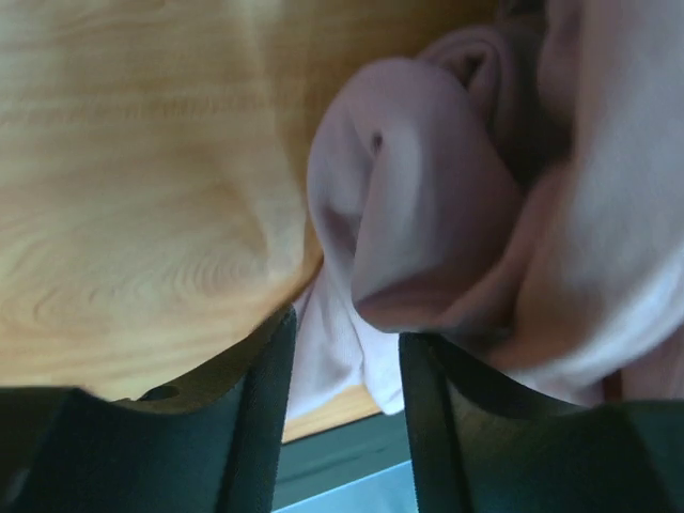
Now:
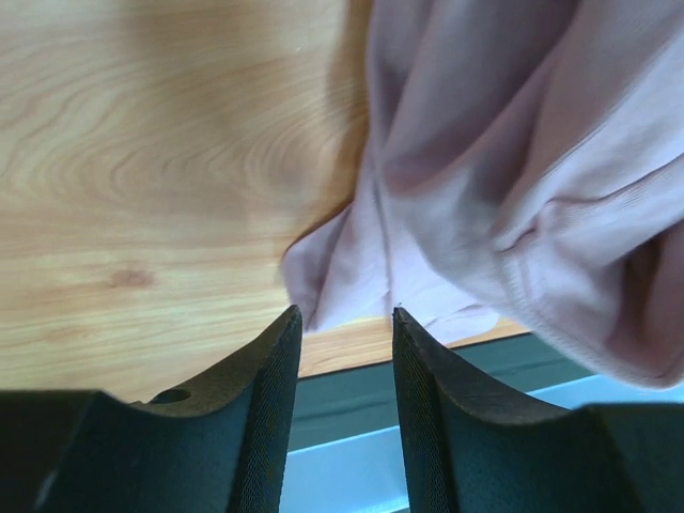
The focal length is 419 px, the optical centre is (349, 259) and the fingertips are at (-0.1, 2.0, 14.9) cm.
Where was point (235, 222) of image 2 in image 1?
[173, 332]
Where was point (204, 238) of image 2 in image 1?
[143, 350]
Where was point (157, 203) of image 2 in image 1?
[87, 327]
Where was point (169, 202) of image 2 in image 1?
[100, 325]
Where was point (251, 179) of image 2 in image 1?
[184, 294]
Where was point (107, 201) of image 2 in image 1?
[32, 333]
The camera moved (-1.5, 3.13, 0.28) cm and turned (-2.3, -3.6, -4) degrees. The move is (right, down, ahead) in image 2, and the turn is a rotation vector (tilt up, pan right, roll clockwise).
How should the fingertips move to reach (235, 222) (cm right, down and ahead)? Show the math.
Match in image 1: (173, 332)
Lens distortion: small
With the camera's turn undone = (173, 332) rotated by (2.3, 3.6, 4) degrees = (200, 302)
Parallax in y = 302 - 222 = 80 px
Pixels from centre = 302 - 259 = 43 px
Depth = (focal length · move down - pixels from centre · move ahead) / parallax = (419 · 3.13 - 43 · 0.28) / 80 = (1311.47 - 12.04) / 80 = 1299.43 / 80 = 16.2 cm
Right of the camera = (x - centre x) · depth / focal length = (235 - 349) · 16.2 / 419 = -4.4 cm
Down from the camera = (y - centre y) · depth / focal length = (222 - 259) · 16.2 / 419 = -1.4 cm
From the fingertips = (right, down, depth) - fingertips = (-4.4, -1.4, 16.2) - (-0.1, 2.0, 14.9) = (-4.3, -3.4, 1.3) cm
Between the fingers? no
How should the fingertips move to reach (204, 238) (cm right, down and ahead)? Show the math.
Match in image 1: (143, 350)
Lens distortion: small
With the camera's turn undone = (143, 350) rotated by (2.3, 3.6, 4) degrees = (171, 317)
Parallax in y = 317 - 238 = 79 px
Pixels from centre = 317 - 259 = 58 px
Depth = (focal length · move down - pixels from centre · move ahead) / parallax = (419 · 3.13 - 58 · 0.28) / 79 = (1311.47 - 16.24) / 79 = 1295.23 / 79 = 16.4 cm
Right of the camera = (x - centre x) · depth / focal length = (204 - 349) · 16.4 / 419 = -5.7 cm
Down from the camera = (y - centre y) · depth / focal length = (238 - 259) · 16.4 / 419 = -0.8 cm
From the fingertips = (right, down, depth) - fingertips = (-5.7, -0.8, 16.4) - (-0.1, 2.0, 14.9) = (-5.6, -2.8, 1.5) cm
Between the fingers? no
